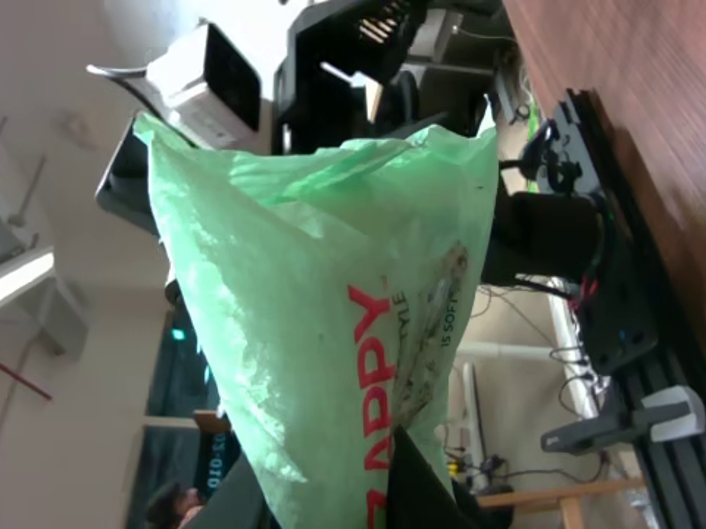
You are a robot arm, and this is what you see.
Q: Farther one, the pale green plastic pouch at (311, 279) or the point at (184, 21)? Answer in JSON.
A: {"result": "point at (184, 21)"}
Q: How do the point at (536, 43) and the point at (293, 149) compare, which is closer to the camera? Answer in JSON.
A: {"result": "point at (293, 149)"}
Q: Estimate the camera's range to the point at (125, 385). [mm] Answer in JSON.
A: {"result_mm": 3718}
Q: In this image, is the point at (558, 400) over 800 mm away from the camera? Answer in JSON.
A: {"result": true}
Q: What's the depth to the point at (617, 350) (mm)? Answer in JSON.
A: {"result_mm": 322}
